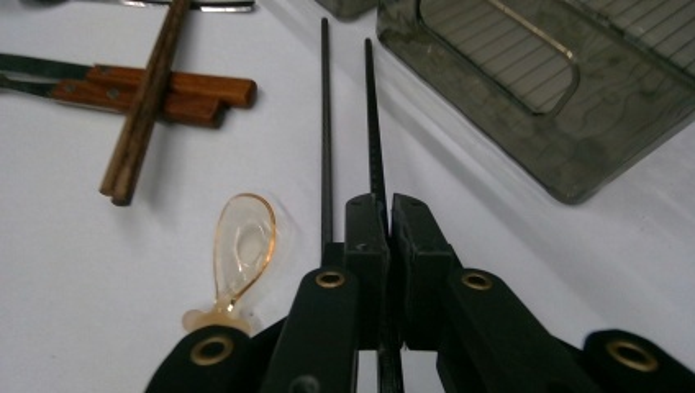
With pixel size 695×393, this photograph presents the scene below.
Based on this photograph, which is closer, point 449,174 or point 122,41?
point 449,174

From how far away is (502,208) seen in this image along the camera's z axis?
0.168m

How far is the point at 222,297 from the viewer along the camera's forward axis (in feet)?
0.480

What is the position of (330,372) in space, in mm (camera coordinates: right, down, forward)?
(-2, 23, 47)

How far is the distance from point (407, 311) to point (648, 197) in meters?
0.163

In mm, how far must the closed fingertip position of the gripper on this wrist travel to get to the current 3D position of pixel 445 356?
50

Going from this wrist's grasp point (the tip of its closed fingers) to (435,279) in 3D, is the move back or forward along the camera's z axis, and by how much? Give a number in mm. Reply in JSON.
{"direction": "back", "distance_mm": 41}

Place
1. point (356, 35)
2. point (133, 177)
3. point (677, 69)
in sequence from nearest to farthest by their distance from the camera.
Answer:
point (677, 69)
point (133, 177)
point (356, 35)

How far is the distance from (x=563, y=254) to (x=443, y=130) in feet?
0.269

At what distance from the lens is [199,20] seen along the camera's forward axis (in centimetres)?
23.5

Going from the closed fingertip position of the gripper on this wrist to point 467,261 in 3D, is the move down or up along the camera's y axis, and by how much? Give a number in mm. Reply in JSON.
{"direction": "down", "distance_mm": 22}

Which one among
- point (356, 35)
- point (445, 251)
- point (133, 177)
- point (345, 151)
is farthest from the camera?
point (356, 35)

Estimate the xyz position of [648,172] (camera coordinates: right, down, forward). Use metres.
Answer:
(0.148, -0.012, 0.174)

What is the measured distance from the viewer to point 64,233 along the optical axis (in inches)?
6.44

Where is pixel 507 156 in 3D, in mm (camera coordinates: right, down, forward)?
(81, -20, 181)

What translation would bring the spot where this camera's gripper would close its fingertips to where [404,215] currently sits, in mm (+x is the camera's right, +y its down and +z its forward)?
(5, -2, -25)

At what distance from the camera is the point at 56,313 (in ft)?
0.480

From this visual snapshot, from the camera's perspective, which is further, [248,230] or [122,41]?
[122,41]

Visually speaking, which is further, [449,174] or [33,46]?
[33,46]

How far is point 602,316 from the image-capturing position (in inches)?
5.69

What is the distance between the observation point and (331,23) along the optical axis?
0.229 meters

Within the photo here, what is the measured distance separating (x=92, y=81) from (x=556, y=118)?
23.7 centimetres

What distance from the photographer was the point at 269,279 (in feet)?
0.499

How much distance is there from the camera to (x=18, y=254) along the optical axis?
0.159m

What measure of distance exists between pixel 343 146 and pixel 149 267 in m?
0.106

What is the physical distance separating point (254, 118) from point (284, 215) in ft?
0.204

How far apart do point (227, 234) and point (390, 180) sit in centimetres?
8.1
